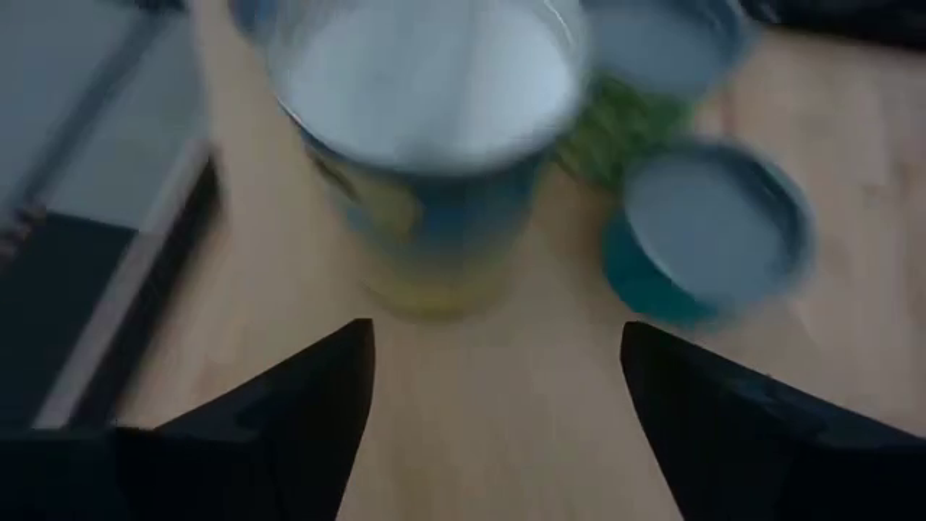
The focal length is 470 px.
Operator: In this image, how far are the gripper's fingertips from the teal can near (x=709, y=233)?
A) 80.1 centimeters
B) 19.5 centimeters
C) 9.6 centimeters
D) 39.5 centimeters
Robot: C) 9.6 centimeters
